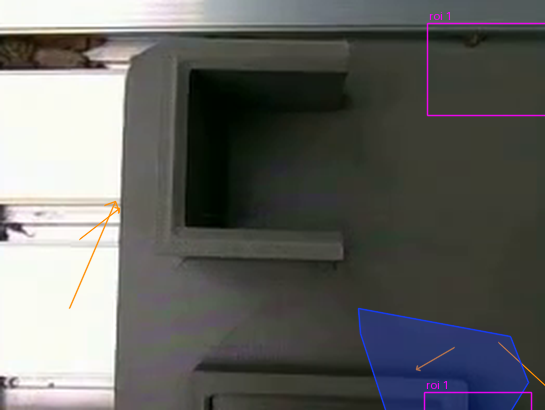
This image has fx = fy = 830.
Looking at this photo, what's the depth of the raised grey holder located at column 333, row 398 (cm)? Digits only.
16.9

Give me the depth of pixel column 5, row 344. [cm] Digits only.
18.9

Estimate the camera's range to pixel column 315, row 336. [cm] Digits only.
18.0

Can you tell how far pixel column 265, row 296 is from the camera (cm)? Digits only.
18.1

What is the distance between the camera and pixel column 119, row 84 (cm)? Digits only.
19.1

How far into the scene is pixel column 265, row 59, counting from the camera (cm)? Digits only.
14.6

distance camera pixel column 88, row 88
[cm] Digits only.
19.1

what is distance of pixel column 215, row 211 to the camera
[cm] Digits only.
17.0

